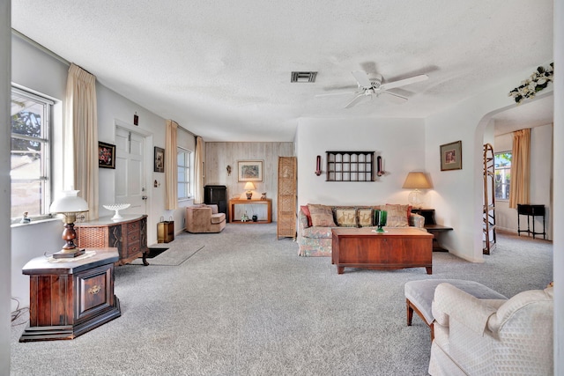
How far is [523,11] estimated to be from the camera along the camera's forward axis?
2094 mm

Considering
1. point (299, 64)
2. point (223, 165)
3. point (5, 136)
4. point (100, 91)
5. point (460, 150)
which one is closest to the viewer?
point (5, 136)

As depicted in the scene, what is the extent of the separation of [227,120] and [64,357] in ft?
15.4

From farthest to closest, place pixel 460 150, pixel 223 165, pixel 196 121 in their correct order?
pixel 223 165
pixel 196 121
pixel 460 150

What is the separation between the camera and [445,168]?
15.9ft

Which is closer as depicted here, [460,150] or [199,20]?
[199,20]

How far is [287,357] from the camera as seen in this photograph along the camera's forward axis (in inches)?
72.6

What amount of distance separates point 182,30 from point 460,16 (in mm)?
2338

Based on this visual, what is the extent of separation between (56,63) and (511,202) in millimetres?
9256

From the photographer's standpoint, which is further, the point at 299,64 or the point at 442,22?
the point at 299,64

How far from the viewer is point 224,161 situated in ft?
28.3

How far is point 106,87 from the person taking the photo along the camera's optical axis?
12.6 ft

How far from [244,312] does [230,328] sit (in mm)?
301

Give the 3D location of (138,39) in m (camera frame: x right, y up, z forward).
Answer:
(-1.36, 1.41, 2.50)

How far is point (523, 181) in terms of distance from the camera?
6309 mm

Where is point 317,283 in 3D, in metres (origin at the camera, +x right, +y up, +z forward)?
(0.44, -1.17, 3.26)

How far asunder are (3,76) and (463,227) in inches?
216

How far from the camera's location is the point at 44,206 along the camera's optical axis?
2928mm

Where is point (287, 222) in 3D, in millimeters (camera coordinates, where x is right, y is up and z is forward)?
(129, -776, 5961)

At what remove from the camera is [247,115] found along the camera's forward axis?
17.5 feet

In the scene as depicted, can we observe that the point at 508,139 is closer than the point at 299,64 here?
No

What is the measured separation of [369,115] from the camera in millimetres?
5348

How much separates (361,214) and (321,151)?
59.2 inches
